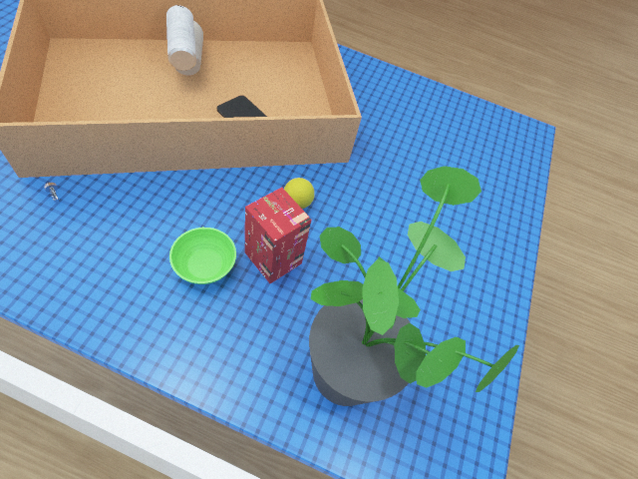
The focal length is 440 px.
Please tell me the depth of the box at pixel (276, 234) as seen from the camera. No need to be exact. roughly 62cm
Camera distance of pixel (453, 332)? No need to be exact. roughly 73cm
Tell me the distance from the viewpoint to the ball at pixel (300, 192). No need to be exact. roughly 77cm
